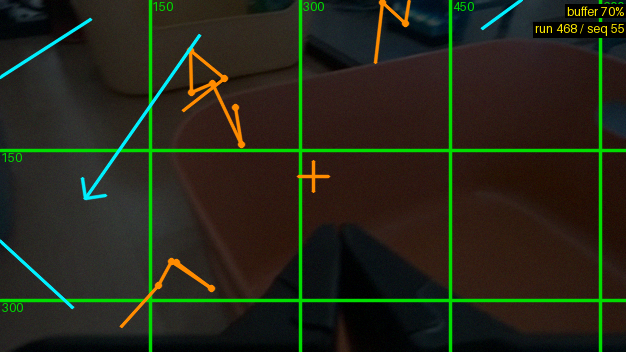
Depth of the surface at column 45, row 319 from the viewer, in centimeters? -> 23.5
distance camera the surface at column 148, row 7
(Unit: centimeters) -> 53.1
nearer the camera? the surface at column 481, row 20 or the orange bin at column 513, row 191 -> orange bin at column 513, row 191
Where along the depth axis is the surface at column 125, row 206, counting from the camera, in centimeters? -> 31.5
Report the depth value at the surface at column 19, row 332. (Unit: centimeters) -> 22.8
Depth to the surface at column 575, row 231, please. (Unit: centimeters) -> 30.9
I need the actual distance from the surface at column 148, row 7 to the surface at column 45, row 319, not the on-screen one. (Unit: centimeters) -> 41.8
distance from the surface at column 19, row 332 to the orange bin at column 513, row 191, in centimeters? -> 34.1
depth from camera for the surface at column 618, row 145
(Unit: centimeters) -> 28.1
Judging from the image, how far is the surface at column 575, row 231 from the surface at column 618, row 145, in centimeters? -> 6.6
